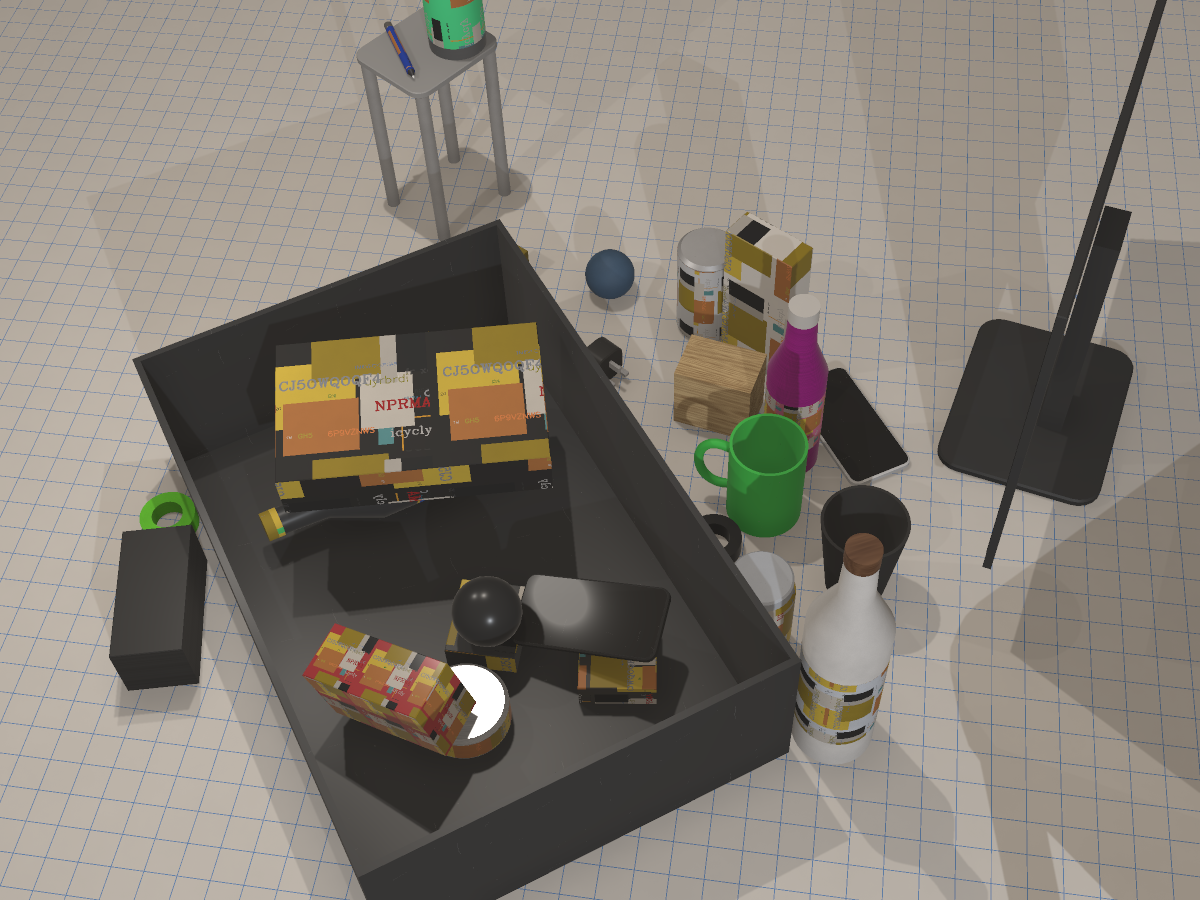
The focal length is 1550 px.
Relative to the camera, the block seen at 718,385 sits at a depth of 1.6m.
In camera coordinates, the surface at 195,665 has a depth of 1.5m.
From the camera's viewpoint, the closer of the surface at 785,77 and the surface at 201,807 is the surface at 201,807.
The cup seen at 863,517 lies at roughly 1.5m from the camera.
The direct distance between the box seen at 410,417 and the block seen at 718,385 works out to 0.3m.
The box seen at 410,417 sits 1.5m from the camera.
